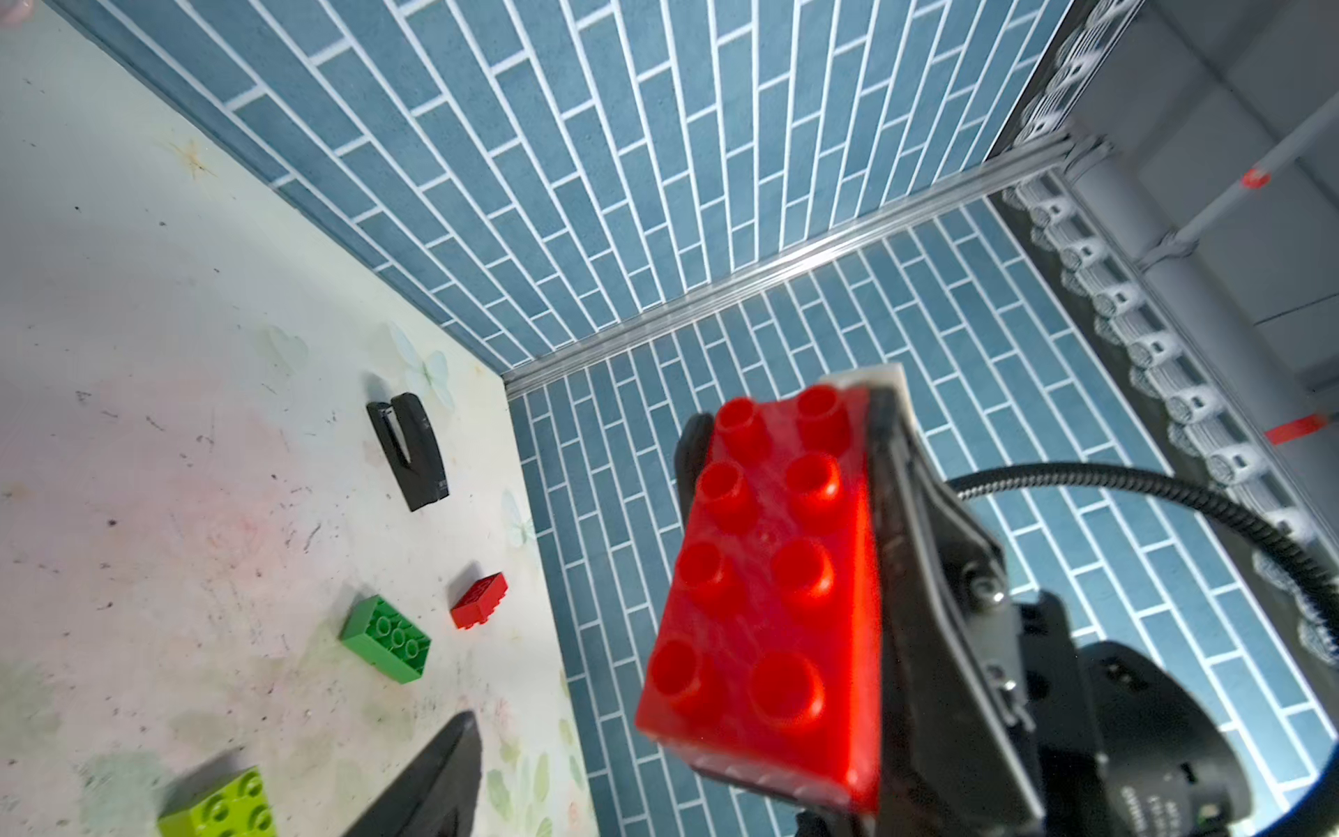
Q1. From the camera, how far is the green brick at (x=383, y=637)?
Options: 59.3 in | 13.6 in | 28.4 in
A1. 13.6 in

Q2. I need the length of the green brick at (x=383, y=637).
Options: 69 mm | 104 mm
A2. 69 mm

